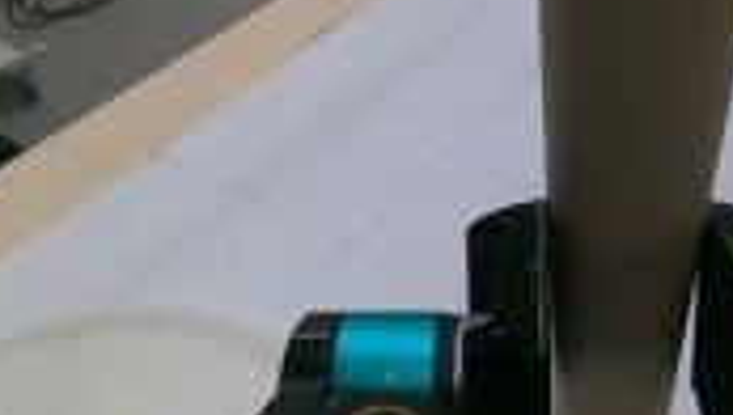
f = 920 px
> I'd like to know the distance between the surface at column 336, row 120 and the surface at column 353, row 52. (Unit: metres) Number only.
0.066
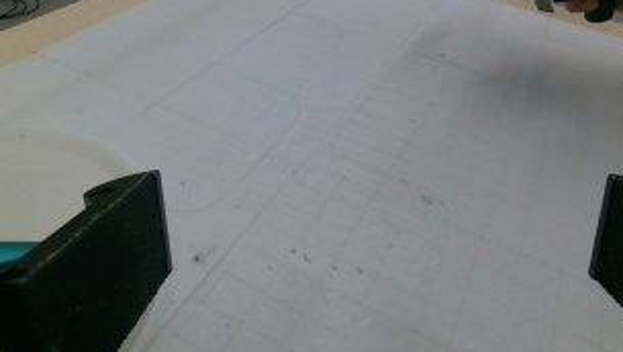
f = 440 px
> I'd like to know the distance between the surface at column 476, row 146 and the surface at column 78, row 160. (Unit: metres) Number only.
0.275
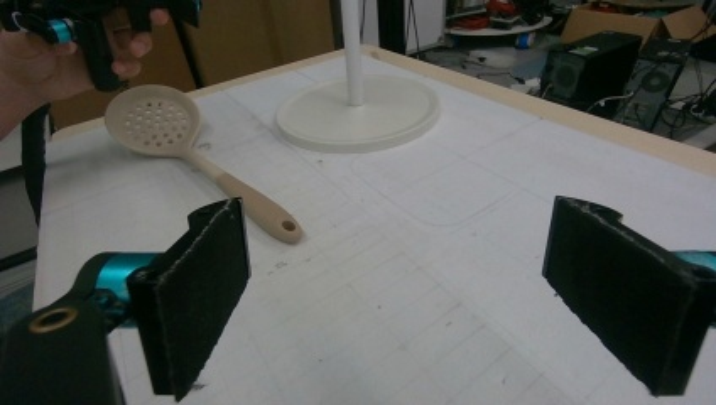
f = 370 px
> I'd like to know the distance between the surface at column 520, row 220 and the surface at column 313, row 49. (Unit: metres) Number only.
1.565
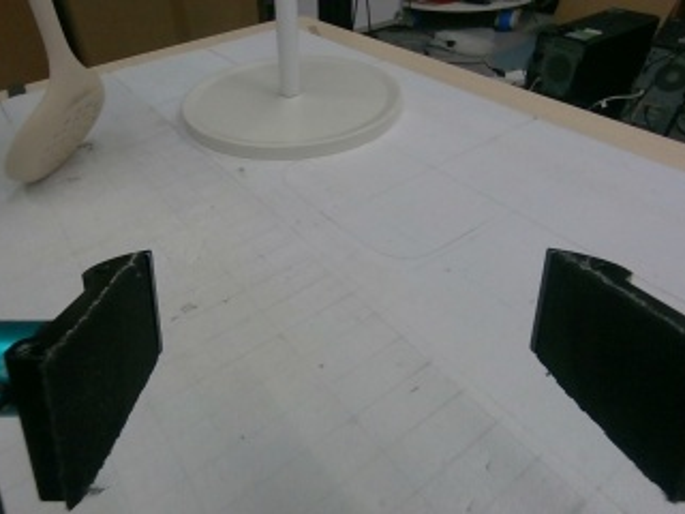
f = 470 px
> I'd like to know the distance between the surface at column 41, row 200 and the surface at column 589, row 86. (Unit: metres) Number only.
1.604
